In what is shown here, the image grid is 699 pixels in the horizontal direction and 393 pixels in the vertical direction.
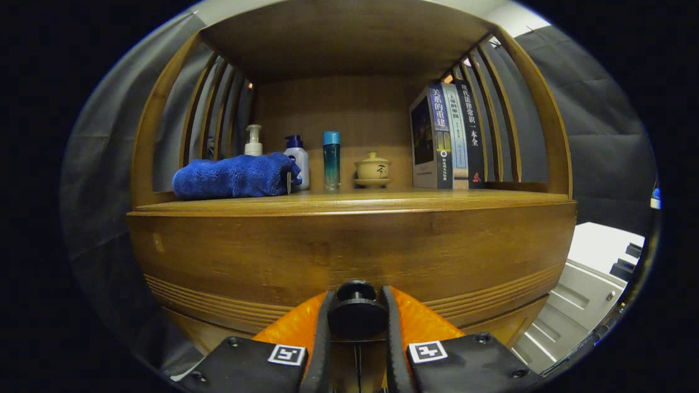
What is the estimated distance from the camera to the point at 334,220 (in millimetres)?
159

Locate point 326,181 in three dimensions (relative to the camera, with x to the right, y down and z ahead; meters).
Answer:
(-0.052, -0.039, 0.468)

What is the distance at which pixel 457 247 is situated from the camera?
0.515 ft

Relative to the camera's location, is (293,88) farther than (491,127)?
Yes

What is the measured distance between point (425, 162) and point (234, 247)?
395 millimetres

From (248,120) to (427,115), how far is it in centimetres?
45.1

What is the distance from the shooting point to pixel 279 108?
0.511 metres

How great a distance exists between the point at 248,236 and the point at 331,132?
1.148 feet

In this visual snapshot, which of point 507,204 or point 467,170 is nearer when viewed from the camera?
point 507,204

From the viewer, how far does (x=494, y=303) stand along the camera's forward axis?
14.7 centimetres

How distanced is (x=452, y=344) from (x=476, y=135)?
1.333 ft

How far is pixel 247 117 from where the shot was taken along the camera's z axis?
479mm

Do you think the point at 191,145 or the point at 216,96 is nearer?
the point at 191,145

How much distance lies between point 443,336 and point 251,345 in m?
0.095

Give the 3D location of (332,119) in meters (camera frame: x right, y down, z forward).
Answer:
(-0.047, -0.237, 0.516)

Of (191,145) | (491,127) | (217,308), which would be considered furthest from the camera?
(491,127)

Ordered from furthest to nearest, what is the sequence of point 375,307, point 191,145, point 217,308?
point 191,145, point 217,308, point 375,307

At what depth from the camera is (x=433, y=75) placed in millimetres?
473

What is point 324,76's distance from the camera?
0.504 m

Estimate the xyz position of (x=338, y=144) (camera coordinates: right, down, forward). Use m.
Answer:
(-0.026, -0.133, 0.448)

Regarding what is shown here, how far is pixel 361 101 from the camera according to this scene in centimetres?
51.0

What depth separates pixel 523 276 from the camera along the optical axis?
0.151 metres

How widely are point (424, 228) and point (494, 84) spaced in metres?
0.365
